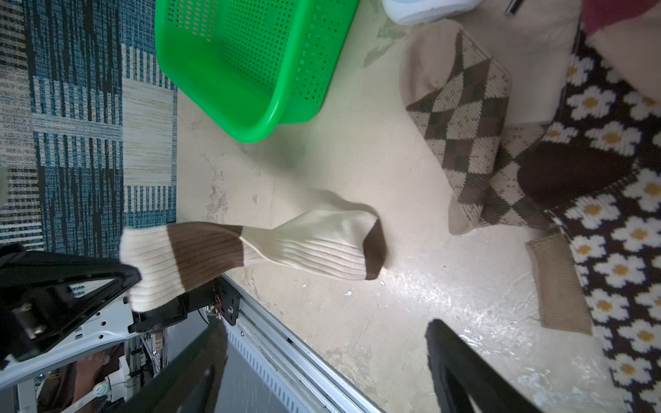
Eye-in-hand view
(1) Which one is closer up, the surface at 418,335 or the surface at 558,388?
Solution: The surface at 558,388
(2) how far is the surface at 175,107 from the surface at 149,213 in real life
Round it.
Solution: Approx. 12 inches
(3) Is the table seen at 406,296 farther from the camera than the surface at 336,324, or is it the other way around?
Solution: The surface at 336,324
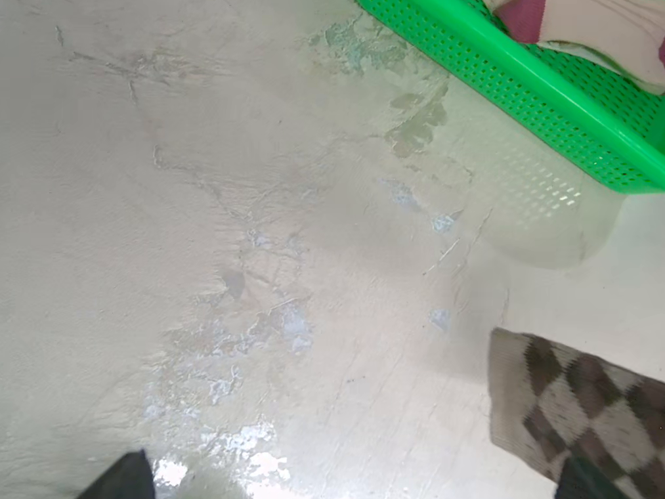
(4) how far is the surface at 146,319 from the surface at 488,178 in real life
Round it.
Solution: Approx. 11 inches
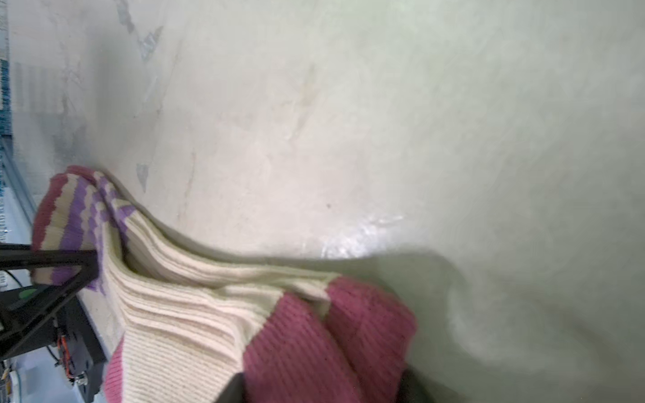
(5) how far is the surface at 365,189 from the bunched maroon toes seen at 317,355 in real life
Round it.
Solution: Approx. 2 inches
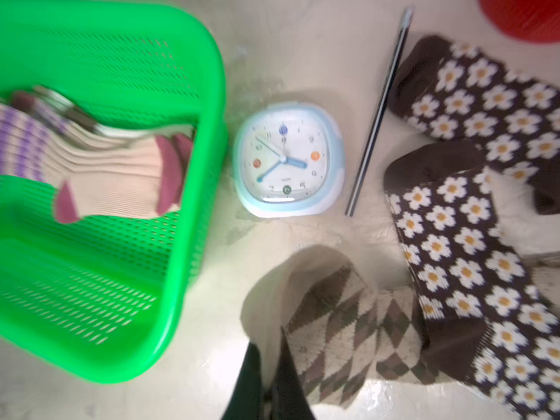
(6) how far is the green basket seen at 218,109 from the pencil seen at 378,117 in real life
Round it.
Solution: Approx. 6 inches
